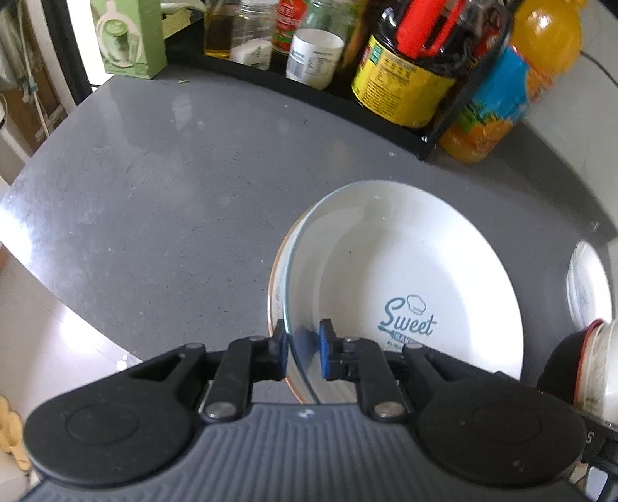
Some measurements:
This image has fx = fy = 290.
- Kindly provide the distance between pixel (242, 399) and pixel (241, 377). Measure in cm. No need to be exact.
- ~1 centimetre
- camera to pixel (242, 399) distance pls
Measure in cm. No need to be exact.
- ~6 centimetres
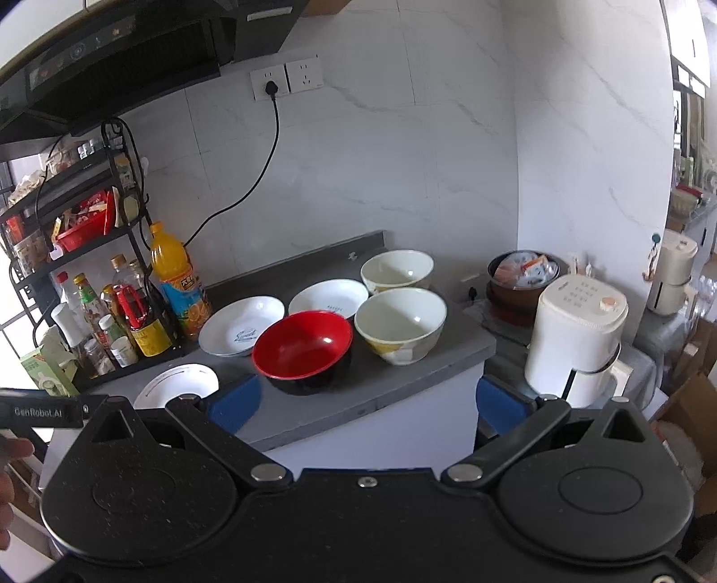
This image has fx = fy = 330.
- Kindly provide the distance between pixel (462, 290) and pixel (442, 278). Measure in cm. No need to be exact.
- ~12 centimetres
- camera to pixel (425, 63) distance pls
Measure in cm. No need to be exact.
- ~77 centimetres
